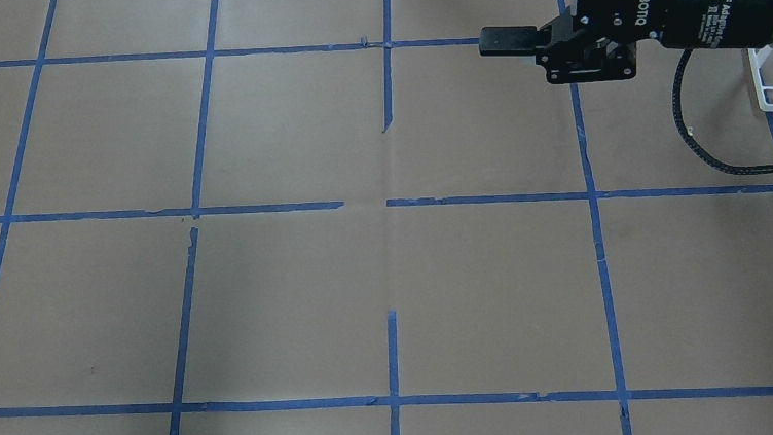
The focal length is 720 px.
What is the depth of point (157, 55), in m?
1.00
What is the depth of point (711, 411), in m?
0.77
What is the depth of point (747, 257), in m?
0.83
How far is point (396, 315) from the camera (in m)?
0.83
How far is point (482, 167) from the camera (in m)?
0.90
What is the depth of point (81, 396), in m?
0.80
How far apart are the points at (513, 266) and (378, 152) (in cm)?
22.3
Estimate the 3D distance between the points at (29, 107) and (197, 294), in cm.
37.5
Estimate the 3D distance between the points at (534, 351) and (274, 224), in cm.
34.0
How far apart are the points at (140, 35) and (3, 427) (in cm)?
53.9
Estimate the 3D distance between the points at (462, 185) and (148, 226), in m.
0.39
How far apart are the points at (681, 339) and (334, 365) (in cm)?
38.6
